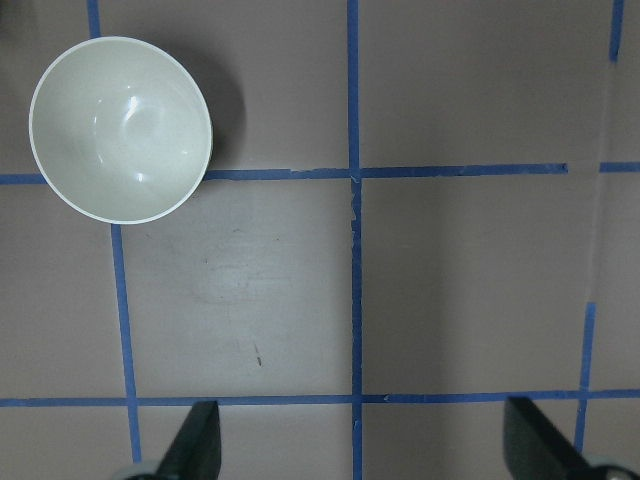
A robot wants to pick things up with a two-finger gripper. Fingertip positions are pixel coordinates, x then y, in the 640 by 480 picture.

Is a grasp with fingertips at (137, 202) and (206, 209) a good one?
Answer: No

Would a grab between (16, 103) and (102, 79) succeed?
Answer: No

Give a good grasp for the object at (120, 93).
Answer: [[136, 121], [141, 33]]

